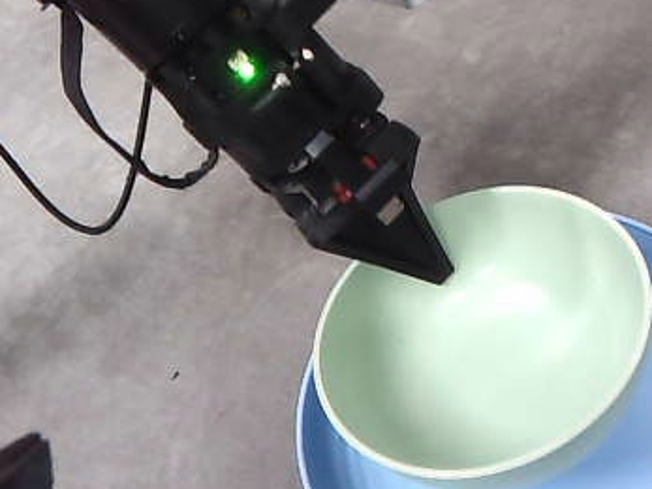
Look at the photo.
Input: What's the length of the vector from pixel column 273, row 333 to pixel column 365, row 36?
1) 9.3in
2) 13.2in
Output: 1
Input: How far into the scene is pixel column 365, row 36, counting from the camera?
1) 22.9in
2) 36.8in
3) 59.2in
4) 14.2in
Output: 1
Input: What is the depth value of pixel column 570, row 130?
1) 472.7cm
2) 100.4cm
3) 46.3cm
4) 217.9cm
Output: 3
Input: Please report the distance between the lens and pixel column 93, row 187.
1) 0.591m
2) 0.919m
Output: 1
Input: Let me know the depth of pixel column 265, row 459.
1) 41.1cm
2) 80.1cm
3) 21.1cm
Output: 1
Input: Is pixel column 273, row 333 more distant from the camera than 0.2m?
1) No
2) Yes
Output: 2
